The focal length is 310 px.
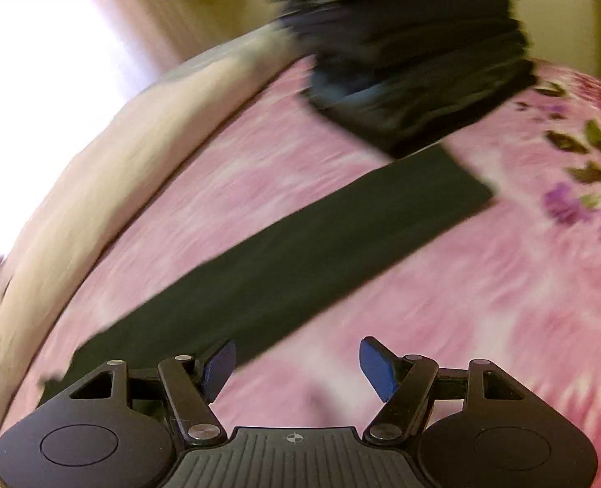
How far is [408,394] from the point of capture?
0.07m

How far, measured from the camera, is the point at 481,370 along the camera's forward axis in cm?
7.6

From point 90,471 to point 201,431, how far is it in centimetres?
2.6

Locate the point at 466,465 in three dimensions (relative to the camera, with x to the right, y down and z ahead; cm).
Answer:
(3.1, 4.0, 3.9)

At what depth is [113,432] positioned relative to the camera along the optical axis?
0.05 meters

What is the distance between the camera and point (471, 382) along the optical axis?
2.76 inches

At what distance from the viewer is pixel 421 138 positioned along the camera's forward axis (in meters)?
0.35

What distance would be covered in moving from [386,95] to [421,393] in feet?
1.16

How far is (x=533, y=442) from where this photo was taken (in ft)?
0.13

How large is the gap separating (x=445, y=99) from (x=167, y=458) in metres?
0.43

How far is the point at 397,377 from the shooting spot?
90 millimetres

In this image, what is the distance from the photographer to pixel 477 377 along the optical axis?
7.3 centimetres

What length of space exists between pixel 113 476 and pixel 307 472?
36 millimetres

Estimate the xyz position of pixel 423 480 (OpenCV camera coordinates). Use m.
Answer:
(0.021, 0.040, 0.038)

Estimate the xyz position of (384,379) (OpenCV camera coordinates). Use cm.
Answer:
(2.9, 4.7, 9.7)

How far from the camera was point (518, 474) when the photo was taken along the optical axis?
0.111 ft

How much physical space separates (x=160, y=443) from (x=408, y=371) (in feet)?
0.25
